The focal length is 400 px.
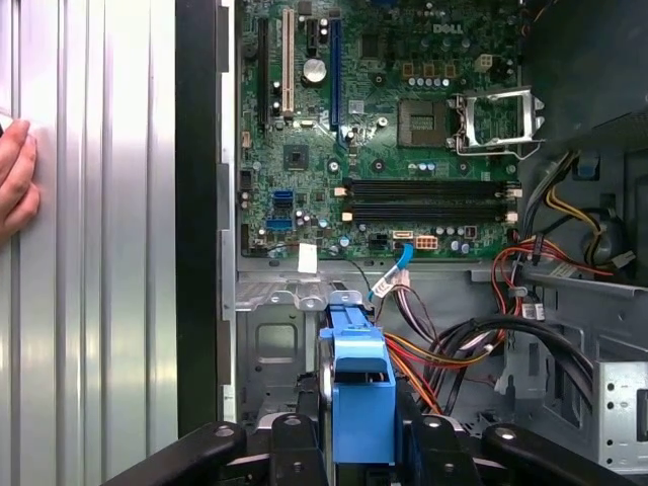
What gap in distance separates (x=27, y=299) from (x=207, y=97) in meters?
0.290

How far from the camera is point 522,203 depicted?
0.362m

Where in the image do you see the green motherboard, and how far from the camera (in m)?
[375,133], 0.348 m

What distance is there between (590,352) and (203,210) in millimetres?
261

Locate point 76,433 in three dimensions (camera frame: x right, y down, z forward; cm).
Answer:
(-22.2, 16.7, 35.5)

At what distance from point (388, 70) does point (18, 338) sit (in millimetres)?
404

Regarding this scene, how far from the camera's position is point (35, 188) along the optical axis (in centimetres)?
34.9

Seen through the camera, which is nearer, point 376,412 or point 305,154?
point 376,412

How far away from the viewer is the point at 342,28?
34.6 centimetres

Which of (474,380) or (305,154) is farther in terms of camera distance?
(474,380)

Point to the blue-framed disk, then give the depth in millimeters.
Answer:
(359,396), 131 millimeters

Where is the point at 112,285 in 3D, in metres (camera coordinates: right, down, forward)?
(-0.189, 0.033, 0.357)

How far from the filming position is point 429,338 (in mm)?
327

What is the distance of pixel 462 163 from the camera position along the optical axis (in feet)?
1.156

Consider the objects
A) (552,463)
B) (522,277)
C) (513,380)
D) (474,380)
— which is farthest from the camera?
(474,380)

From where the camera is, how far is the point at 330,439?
0.133 meters

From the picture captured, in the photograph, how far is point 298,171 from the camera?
0.345 m

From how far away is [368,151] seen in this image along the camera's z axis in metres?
0.349

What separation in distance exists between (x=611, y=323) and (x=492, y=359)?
141mm
